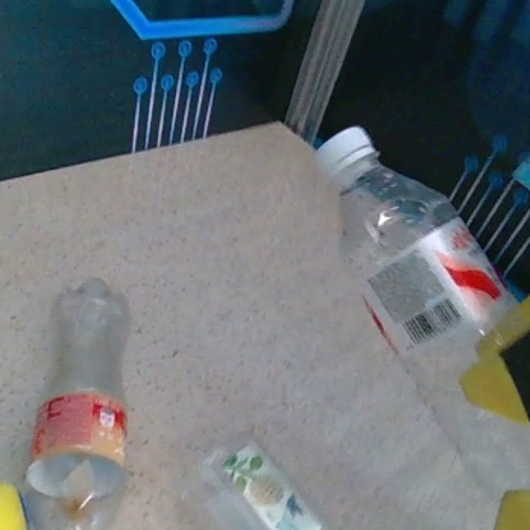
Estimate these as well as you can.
Hit the small white cap at (351, 145) from its left side, as seen in the image: would it move toward the picture's middle?
no
If something struck the small white cap at (351, 145) on its left as seen in the photo, would the small white cap at (351, 145) move toward the edge or the middle of the frame?
the edge
